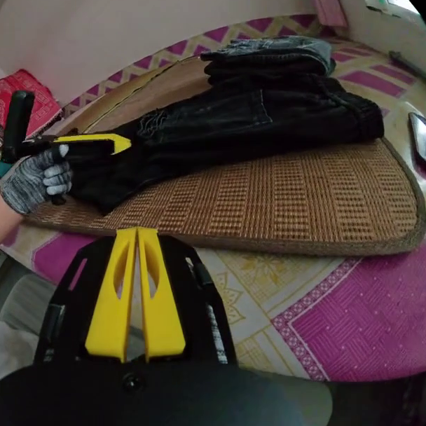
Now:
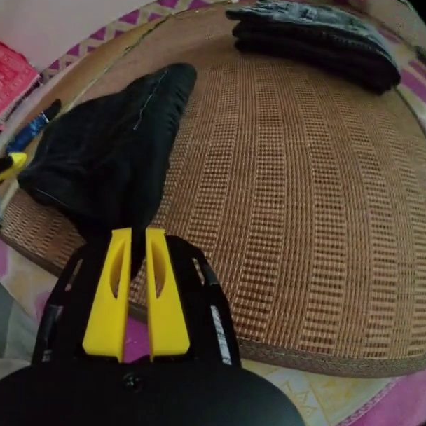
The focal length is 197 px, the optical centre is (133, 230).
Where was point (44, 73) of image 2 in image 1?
[66, 109]
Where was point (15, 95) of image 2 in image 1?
[38, 125]
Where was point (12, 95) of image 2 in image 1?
[36, 125]
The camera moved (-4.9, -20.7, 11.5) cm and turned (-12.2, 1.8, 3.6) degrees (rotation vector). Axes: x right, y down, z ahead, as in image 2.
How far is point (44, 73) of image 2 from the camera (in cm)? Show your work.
Same point in image 1: (66, 109)
Lens distortion: too large to triangulate
Estimated depth ≈ 265.4 cm
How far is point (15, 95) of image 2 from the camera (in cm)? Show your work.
Same point in image 1: (38, 125)
Lens distortion: too large to triangulate
Estimated depth ≈ 246.1 cm
